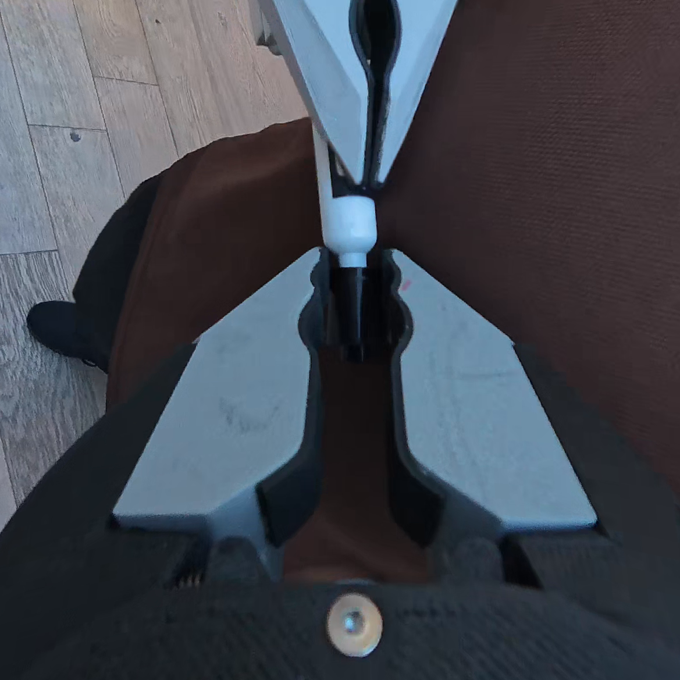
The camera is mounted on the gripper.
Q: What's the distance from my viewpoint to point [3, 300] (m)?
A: It's about 0.972m away.
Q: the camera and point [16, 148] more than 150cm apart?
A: no
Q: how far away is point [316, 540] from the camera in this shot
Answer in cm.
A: Point [316, 540] sits about 20.6cm away.
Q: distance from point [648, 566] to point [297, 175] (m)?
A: Straight line: 0.190m.
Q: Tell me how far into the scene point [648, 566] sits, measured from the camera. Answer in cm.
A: It's roughly 6.0cm from the lens.
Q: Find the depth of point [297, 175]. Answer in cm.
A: Estimated at 20.8cm.
